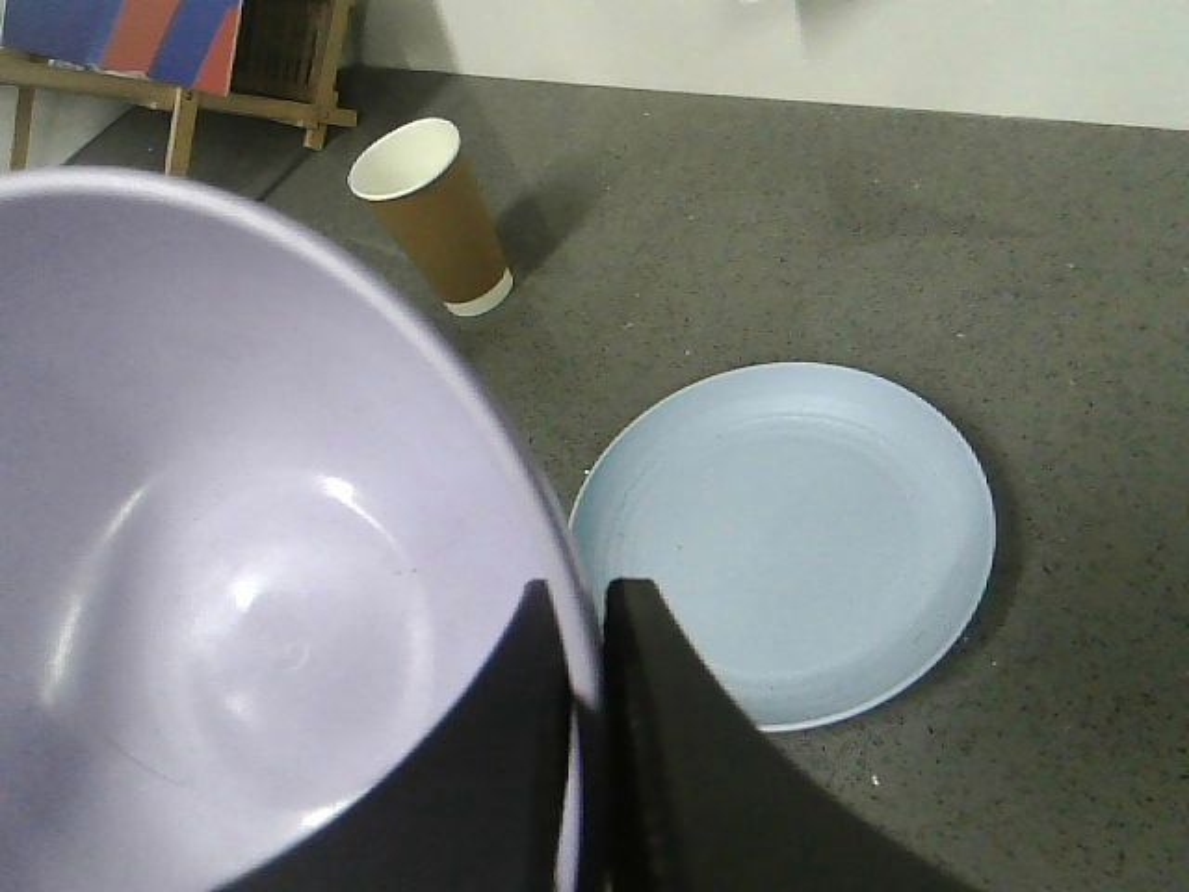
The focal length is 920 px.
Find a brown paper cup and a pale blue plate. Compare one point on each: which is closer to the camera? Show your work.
Brown paper cup: at (433, 216), depth ≈ 65.3 cm
Pale blue plate: at (786, 541), depth ≈ 49.9 cm
Comparison: 49.9 < 65.3
Closer to the camera: pale blue plate
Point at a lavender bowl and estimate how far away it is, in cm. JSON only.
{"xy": [244, 556], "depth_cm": 16.2}
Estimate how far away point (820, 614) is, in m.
0.466
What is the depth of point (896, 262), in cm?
62.1
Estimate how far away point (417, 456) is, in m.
0.147
